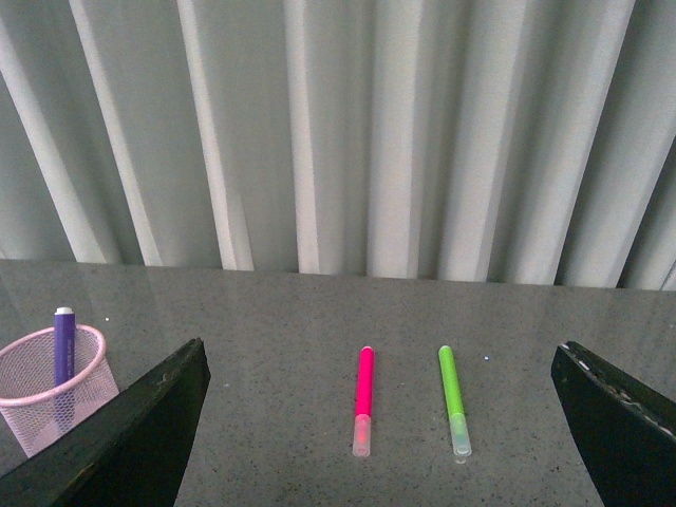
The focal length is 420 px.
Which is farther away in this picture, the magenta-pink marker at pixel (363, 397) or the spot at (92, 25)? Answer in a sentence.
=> The spot at (92, 25) lies farther out.
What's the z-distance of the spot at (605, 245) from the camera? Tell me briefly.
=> 23.0 inches, roughly.
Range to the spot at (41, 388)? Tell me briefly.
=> Somewhere near 14.9 inches.
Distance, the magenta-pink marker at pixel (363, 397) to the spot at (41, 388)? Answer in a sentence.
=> It's about 11.7 inches.
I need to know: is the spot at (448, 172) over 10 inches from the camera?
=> yes
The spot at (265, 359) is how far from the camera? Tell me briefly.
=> 19.2 inches from the camera.
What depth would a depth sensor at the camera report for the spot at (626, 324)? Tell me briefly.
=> Maybe 21.4 inches.
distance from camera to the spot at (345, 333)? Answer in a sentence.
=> It's 20.8 inches away.
